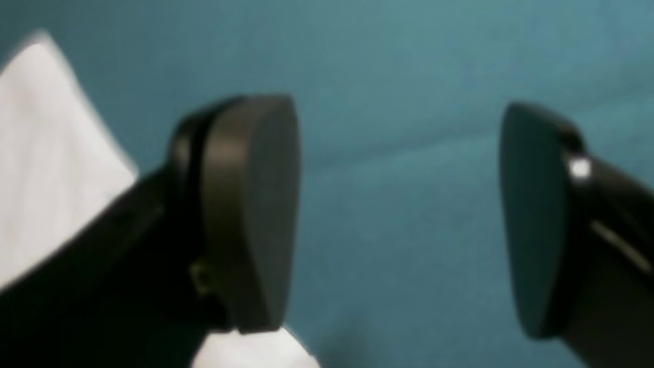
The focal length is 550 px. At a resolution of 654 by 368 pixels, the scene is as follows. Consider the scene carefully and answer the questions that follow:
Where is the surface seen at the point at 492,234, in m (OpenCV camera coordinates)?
(0.060, 0.018, 0.193)

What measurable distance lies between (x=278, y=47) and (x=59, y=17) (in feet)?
0.356

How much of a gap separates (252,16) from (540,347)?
176 millimetres

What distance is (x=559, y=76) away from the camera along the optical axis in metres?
0.202

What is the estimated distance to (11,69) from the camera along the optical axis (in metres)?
0.258

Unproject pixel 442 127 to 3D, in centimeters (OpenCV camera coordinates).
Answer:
(4.5, -2.2, 20.8)

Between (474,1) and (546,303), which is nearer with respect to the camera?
(546,303)

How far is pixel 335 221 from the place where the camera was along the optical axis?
21.0cm

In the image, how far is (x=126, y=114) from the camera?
0.803ft

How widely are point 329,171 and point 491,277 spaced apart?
73 mm

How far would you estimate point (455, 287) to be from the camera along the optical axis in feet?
0.629

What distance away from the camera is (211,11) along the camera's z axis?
0.816ft

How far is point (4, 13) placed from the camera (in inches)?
10.88

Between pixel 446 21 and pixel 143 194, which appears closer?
pixel 143 194

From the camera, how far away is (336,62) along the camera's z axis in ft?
0.745

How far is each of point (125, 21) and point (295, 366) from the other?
169 millimetres

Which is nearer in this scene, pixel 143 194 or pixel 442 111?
pixel 143 194

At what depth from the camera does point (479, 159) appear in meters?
0.201

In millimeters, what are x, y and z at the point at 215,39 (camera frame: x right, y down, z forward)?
(-47, -63, 244)

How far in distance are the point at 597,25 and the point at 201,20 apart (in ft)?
0.547

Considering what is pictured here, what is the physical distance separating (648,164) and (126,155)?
8.01 inches
